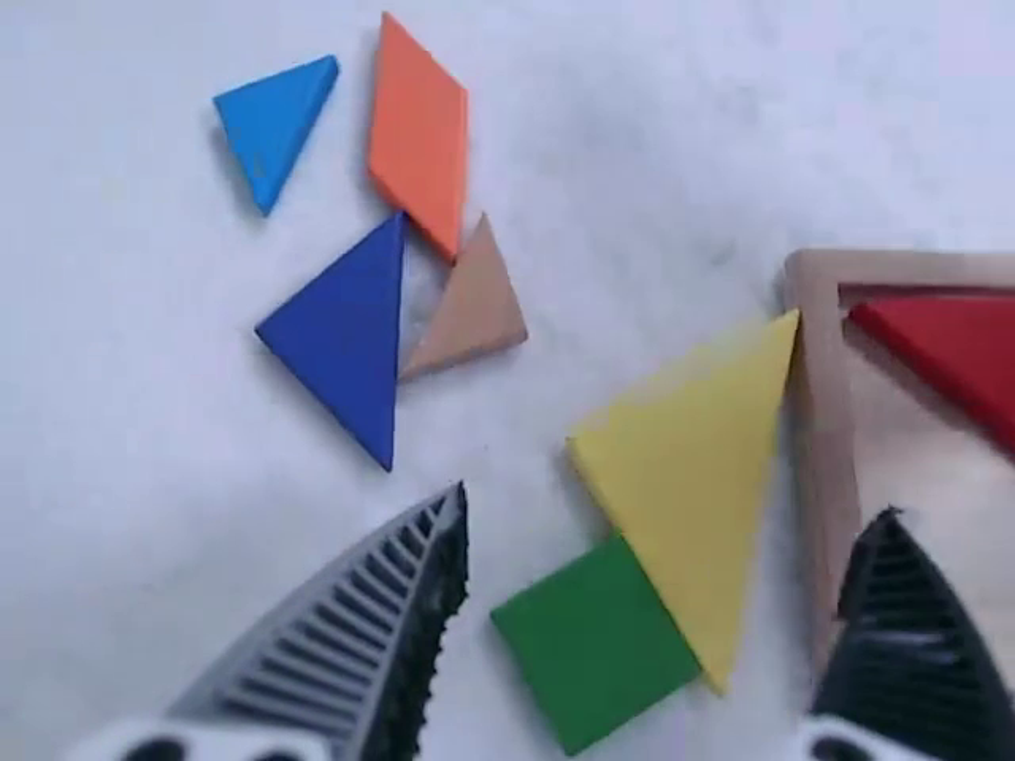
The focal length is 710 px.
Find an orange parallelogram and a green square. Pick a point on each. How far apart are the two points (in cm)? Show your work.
Orange parallelogram: at (421, 135), depth ≈ 18.5 cm
Green square: at (597, 642), depth ≈ 16.4 cm
Offset across the image ≈ 13.0 cm
Depth offset = 18.5 - 16.4 = 2.1 cm
Distance = √(offset across the image² + depth offset²) = √(13.0² + 2.1²) = 13.2 cm
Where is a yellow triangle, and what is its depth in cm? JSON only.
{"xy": [698, 460], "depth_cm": 17.7}
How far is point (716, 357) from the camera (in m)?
0.185
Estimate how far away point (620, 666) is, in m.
0.163
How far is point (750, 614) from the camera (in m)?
0.173
